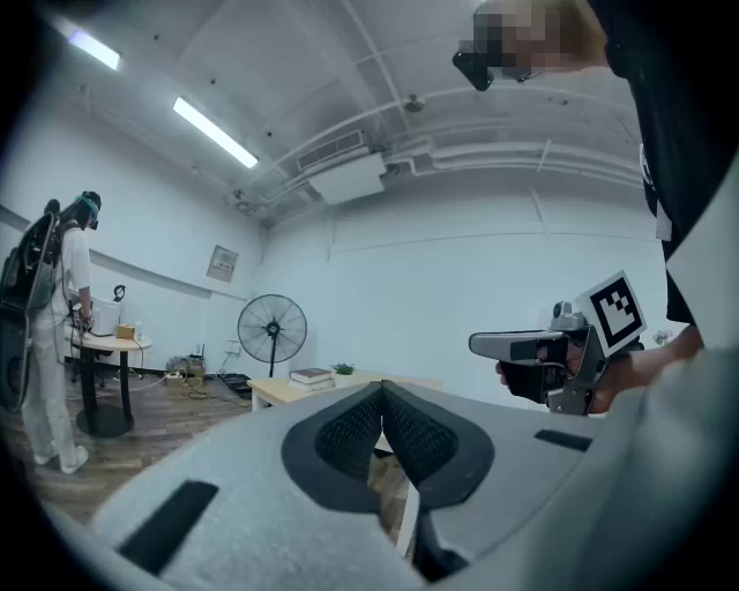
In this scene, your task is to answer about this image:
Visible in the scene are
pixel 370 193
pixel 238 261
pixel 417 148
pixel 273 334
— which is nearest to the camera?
pixel 417 148

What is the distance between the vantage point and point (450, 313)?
1528 mm

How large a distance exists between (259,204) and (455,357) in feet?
12.139

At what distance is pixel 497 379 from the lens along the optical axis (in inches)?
47.61

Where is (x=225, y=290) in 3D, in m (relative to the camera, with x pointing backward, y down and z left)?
(-2.517, -0.086, 2.577)

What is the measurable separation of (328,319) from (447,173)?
242.6 centimetres

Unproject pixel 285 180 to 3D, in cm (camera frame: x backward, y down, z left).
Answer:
(-219.5, -173.4, 132.1)

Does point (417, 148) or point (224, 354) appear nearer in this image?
point (417, 148)

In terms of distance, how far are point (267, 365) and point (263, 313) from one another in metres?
1.132

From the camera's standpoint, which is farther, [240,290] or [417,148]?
[240,290]

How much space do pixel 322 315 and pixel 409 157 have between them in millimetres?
2045

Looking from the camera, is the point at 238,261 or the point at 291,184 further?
the point at 238,261

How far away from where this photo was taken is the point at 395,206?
2.106 meters

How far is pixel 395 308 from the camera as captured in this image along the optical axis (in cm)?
176.1

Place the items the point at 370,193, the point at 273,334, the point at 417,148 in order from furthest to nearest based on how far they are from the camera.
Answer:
the point at 370,193, the point at 273,334, the point at 417,148

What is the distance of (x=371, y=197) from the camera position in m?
2.321

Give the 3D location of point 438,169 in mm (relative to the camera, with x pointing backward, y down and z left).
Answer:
(-1526, -1318, -676)

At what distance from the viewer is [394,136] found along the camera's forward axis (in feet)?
5.146

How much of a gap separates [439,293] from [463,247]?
54.9 cm

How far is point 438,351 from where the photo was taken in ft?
4.887

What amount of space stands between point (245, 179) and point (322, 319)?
2543 millimetres

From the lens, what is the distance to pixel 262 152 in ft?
5.778

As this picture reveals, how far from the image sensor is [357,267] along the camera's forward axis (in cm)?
208.7
